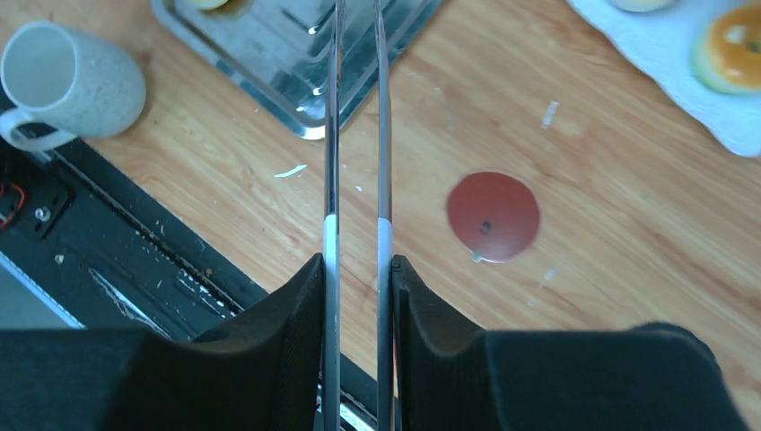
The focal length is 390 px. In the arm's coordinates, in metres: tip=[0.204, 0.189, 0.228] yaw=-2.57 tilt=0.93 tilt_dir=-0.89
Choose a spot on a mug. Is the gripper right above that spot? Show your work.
Mug: at (74, 99)
Spot straight below the gripper: (402, 247)
Error right in the picture ≈ -0.278 m
Error up in the picture ≈ 0.126 m
Picture right, in the arm's axes = (cos(yaw), sin(yaw)) = (cos(-2.57), sin(-2.57)) = (-0.841, -0.541)
Picture up, in the arm's axes = (-sin(yaw), cos(yaw)) = (0.541, -0.841)
Move = error right × picture right + error up × picture up = -0.278 × (-0.841, -0.541) + 0.126 × (0.541, -0.841) = (0.302, 0.044) m
Target = tip + move = (0.204, 0.189) + (0.302, 0.044) = (0.506, 0.233) m
Distance to move = √(0.302² + 0.044²) = 0.305 m
Lined up (within 0.02 m)? 0.305 ≥ 0.02, so no
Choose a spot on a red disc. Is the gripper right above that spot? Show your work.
Red disc: at (493, 206)
Spot straight below the gripper: (402, 247)
Error right in the picture ≈ 0.083 m
Error up in the picture ≈ 0.038 m
Picture right, in the arm's axes = (cos(yaw), sin(yaw)) = (cos(-2.57), sin(-2.57)) = (-0.841, -0.541)
Picture up, in the arm's axes = (-sin(yaw), cos(yaw)) = (0.541, -0.841)
Move = error right × picture right + error up × picture up = 0.083 × (-0.841, -0.541) + 0.038 × (0.541, -0.841) = (-0.049, -0.077) m
Target = tip + move = (0.204, 0.189) + (-0.049, -0.077) = (0.155, 0.112) m
Distance to move = √((-0.049)² + (-0.077)²) = 0.091 m
Lined up (within 0.02 m)? 0.091 ≥ 0.02, so no
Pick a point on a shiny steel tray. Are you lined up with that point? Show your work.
Shiny steel tray: at (262, 38)
Spot straight below the gripper: (402, 247)
Error right in the picture ≈ -0.144 m
Error up in the picture ≈ 0.211 m
Picture right, in the arm's axes = (cos(yaw), sin(yaw)) = (cos(-2.57), sin(-2.57)) = (-0.841, -0.541)
Picture up, in the arm's axes = (-sin(yaw), cos(yaw)) = (0.541, -0.841)
Move = error right × picture right + error up × picture up = -0.144 × (-0.841, -0.541) + 0.211 × (0.541, -0.841) = (0.235, -0.100) m
Target = tip + move = (0.204, 0.189) + (0.235, -0.100) = (0.439, 0.089) m
Distance to move = √(0.235² + (-0.100)²) = 0.255 m
Lined up (within 0.02 m)? 0.255 ≥ 0.02, so no
